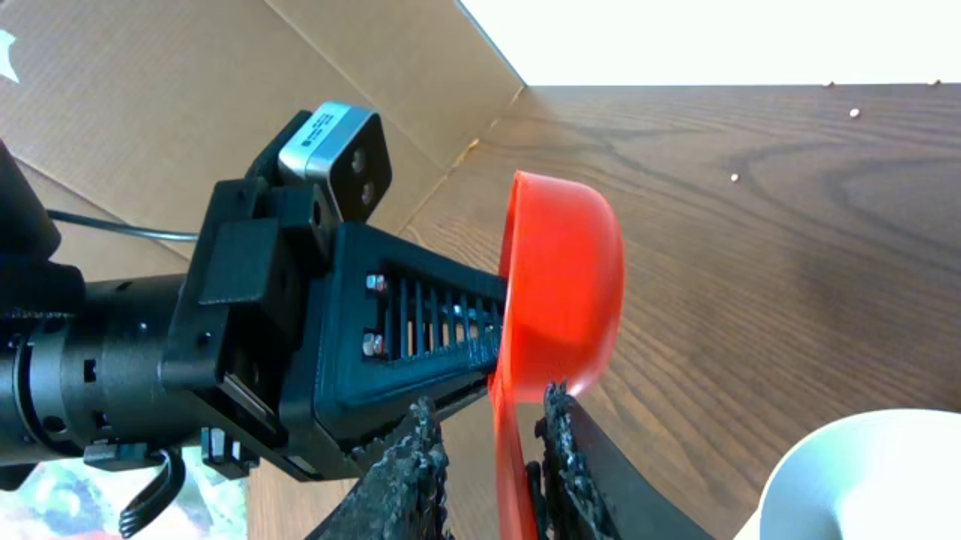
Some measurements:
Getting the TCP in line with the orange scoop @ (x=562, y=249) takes 1 inch to the right and 1 inch up.
